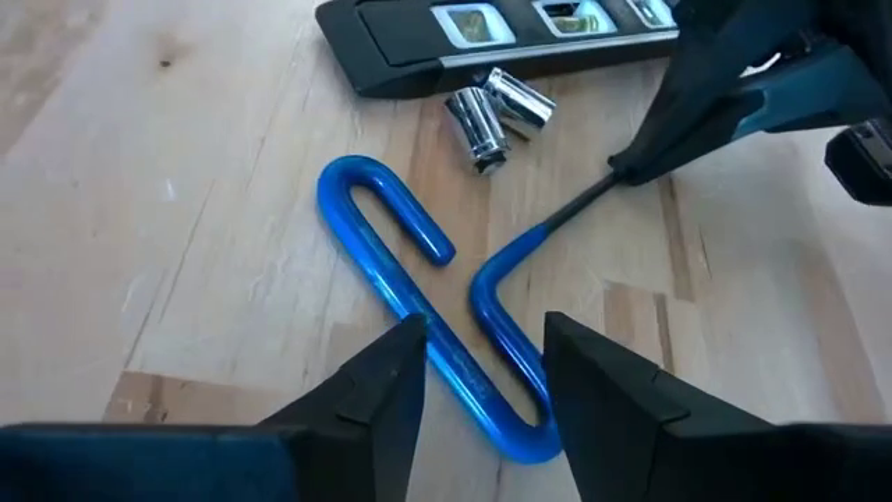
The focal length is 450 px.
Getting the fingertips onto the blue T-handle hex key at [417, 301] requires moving 2 cm to the left, 0 cm up and 2 cm forward.
